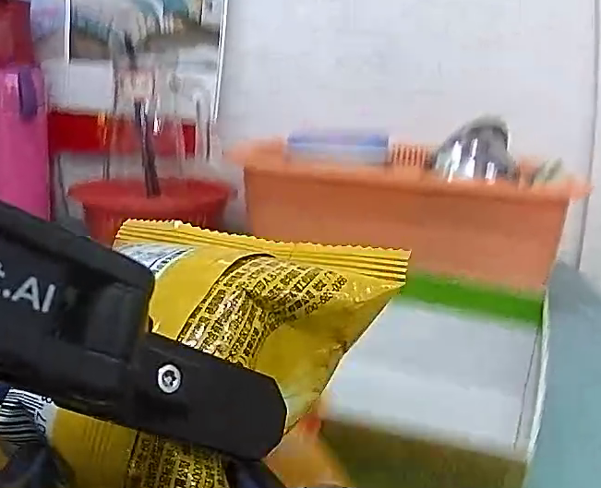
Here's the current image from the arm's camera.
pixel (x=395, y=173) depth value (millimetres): 529
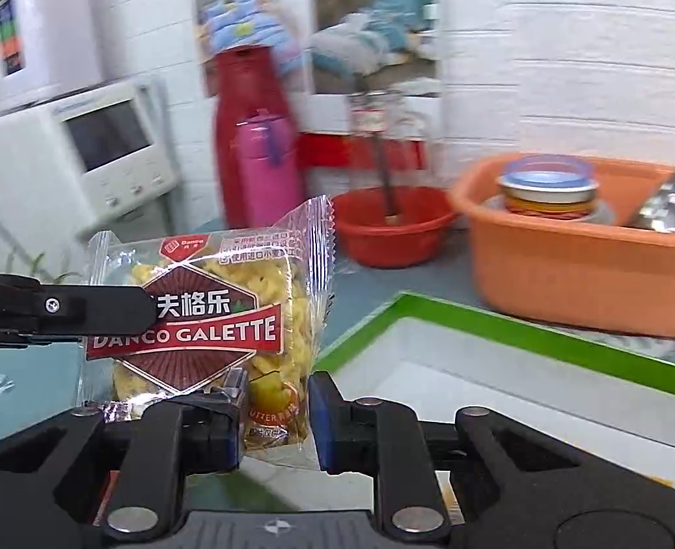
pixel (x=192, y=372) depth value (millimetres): 137
